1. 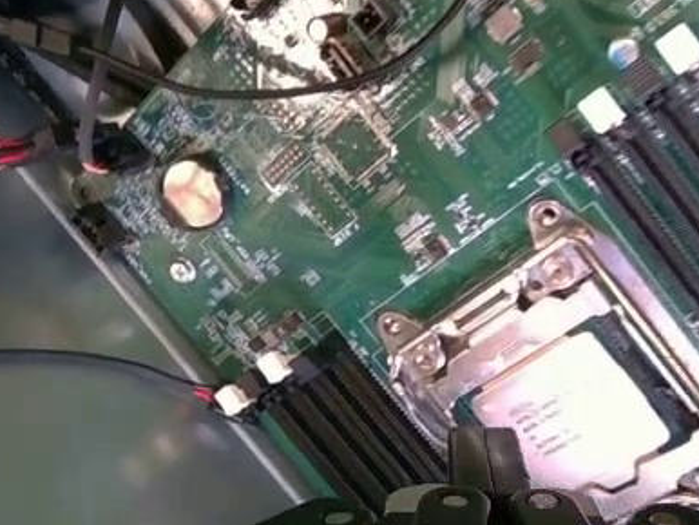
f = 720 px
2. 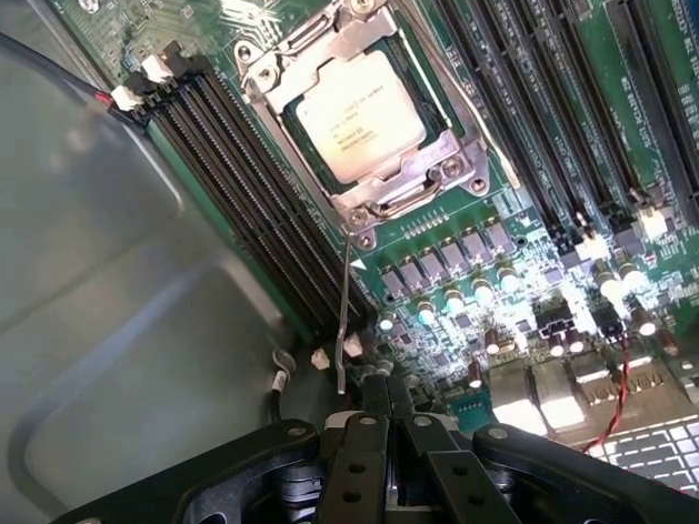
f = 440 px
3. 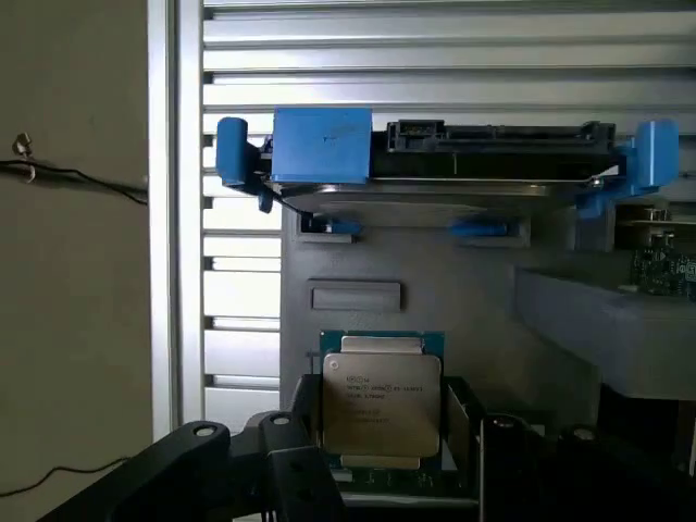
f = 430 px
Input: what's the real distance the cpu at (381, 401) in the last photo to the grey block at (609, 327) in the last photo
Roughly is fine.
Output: 8 centimetres
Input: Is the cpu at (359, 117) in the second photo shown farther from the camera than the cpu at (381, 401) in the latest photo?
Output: yep
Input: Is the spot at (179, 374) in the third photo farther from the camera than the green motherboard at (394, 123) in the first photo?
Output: yep
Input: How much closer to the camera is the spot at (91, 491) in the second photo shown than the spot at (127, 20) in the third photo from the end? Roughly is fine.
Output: 10 centimetres
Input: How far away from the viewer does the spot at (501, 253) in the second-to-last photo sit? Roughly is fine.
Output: 19 centimetres
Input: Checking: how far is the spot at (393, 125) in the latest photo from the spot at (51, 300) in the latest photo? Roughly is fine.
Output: 134 centimetres
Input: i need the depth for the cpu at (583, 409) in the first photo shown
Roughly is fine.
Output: 19 centimetres
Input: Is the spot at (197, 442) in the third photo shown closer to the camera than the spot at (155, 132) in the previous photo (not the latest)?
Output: yep
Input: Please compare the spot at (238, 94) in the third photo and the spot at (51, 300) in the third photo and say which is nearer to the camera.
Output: the spot at (238, 94) in the third photo
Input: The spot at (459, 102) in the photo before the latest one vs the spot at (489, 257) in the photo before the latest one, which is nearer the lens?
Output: the spot at (459, 102) in the photo before the latest one
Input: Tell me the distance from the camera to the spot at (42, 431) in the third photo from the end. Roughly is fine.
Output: 19 centimetres
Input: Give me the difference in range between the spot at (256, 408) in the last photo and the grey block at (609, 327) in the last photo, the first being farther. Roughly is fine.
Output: 15 centimetres
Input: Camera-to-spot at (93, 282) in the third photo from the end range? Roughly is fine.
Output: 23 centimetres
